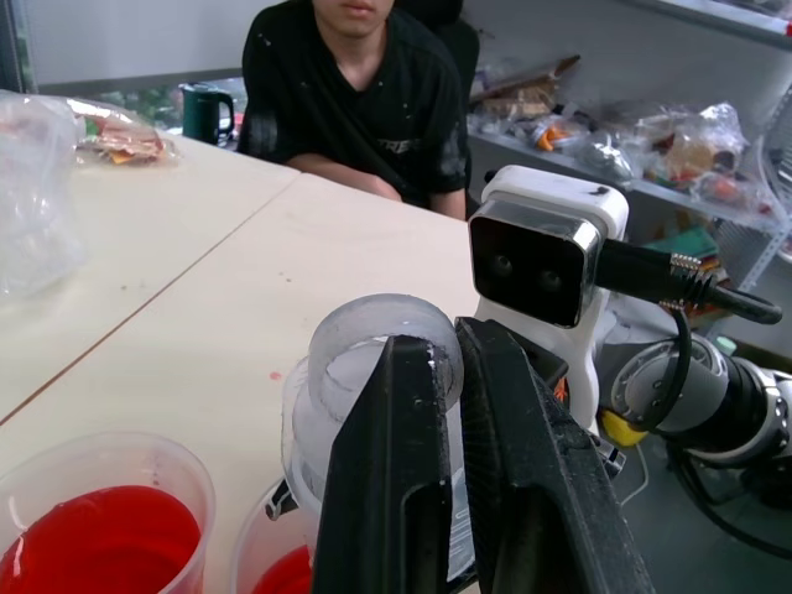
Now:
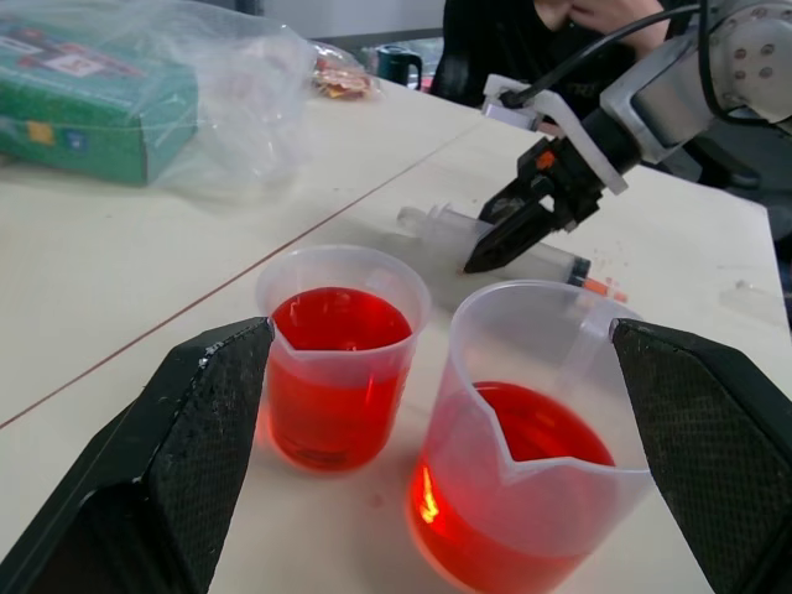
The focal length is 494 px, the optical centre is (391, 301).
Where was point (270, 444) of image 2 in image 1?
out of view
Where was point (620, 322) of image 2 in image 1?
on the gripper
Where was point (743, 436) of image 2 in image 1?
on the gripper
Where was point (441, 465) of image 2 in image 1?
out of view
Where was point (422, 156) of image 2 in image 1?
[229, 230]
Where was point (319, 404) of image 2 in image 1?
out of view
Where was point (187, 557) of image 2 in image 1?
on the gripper
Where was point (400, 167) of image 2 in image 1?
[203, 248]
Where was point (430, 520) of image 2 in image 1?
out of view
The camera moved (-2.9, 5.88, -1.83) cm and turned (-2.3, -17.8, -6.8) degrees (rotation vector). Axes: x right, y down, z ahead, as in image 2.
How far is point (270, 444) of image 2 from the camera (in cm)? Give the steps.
Match in image 1: out of view, so can't triangulate
Depth by eye ≈ 24.2 cm
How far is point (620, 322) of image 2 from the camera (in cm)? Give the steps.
Match in image 1: it moves with the camera, so can't triangulate
Depth by eye ≈ 9.6 cm
